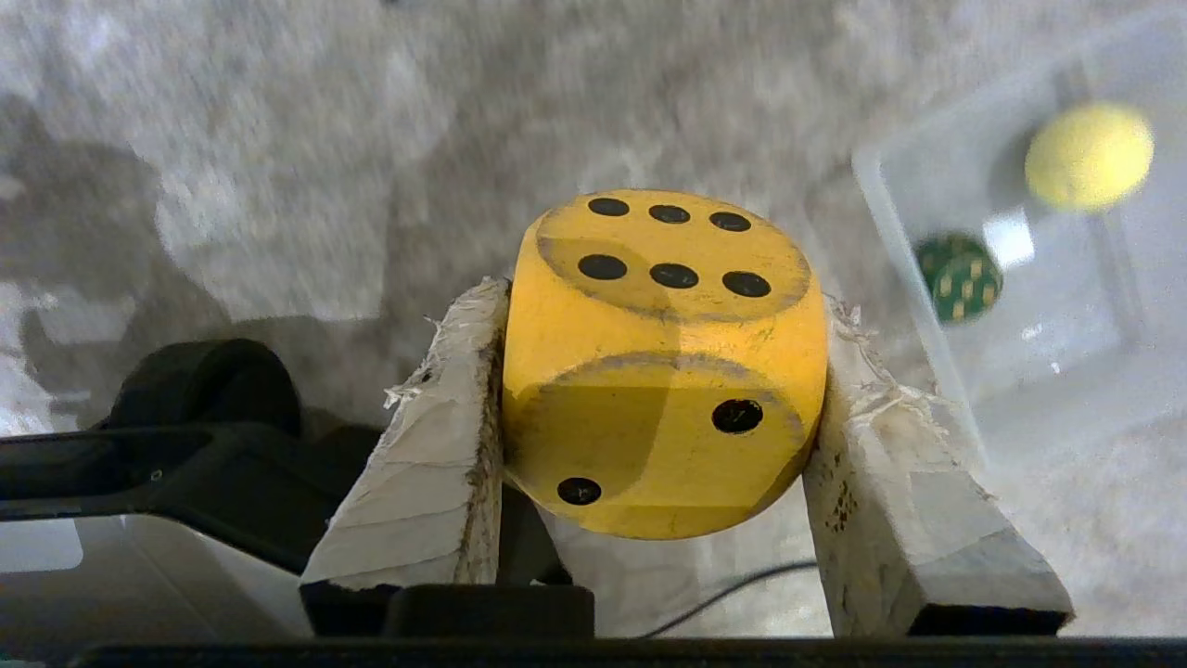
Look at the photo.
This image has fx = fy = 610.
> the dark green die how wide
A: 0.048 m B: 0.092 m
A
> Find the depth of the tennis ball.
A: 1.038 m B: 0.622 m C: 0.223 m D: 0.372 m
D
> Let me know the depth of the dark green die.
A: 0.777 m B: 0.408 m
B
